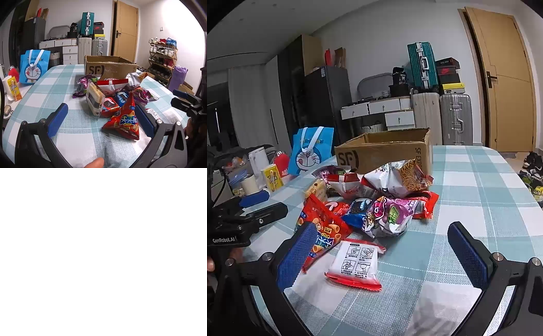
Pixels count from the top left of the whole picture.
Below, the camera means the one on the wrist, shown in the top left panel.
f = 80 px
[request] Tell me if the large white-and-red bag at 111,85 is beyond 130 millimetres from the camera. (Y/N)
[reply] Y.
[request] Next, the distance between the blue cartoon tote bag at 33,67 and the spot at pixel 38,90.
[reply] ~29.4 centimetres.
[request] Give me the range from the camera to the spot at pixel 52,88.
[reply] ~28.0 centimetres.
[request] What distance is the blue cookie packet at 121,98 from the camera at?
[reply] ~22.0 centimetres.
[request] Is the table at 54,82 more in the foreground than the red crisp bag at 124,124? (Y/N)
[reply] N.
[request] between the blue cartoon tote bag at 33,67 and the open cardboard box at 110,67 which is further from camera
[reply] The blue cartoon tote bag.
